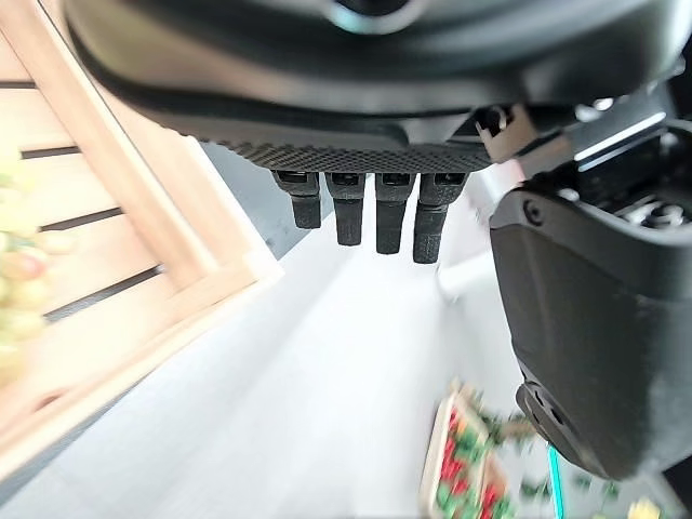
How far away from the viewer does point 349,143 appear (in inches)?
2.43

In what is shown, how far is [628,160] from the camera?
52 mm

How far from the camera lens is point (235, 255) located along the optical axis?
10.95 inches

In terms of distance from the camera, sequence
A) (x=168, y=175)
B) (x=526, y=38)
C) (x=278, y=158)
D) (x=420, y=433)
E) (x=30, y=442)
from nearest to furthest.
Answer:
(x=526, y=38), (x=278, y=158), (x=30, y=442), (x=168, y=175), (x=420, y=433)

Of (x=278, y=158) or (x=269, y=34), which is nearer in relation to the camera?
(x=269, y=34)

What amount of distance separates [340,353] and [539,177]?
1.099 m

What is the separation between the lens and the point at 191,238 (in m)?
0.288

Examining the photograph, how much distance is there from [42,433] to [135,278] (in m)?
0.177

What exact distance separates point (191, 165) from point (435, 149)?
253 millimetres

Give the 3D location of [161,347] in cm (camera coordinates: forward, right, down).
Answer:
(20.1, -12.4, 4.7)

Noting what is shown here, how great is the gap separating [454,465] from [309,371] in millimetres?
693

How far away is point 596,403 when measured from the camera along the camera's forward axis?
2.56 inches

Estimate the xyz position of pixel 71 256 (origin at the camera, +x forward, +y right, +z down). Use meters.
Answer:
(0.274, -0.245, -0.012)

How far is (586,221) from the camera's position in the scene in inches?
2.04

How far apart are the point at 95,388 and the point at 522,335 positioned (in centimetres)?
21.1

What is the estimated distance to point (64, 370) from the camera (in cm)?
24.5

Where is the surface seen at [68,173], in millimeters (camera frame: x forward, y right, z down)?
(288, -261, -86)

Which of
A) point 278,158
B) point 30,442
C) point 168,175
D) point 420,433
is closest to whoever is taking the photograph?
point 278,158

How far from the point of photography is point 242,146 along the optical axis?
0.237 feet

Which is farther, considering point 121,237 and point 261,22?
point 121,237

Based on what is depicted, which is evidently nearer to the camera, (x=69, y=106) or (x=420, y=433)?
(x=69, y=106)

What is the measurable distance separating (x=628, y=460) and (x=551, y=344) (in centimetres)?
2.5

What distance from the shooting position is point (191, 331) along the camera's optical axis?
0.704 feet
